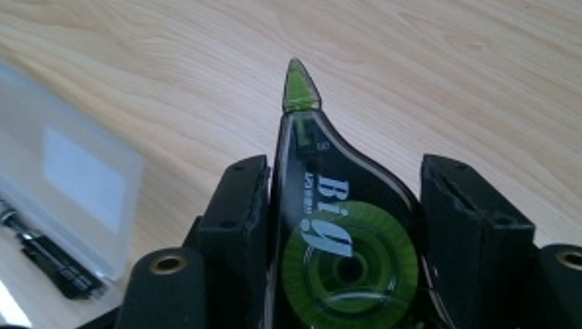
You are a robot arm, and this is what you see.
Prompt: I need to know: is the spot at 404,157 nearer the camera than the spot at 390,212 is?
Response: no

Prompt: which is nearer, the spot at 159,20 or the spot at 24,171
Response: the spot at 24,171

Prompt: how far away is the spot at 194,183 from the camera in this shot
Response: 25.5 cm

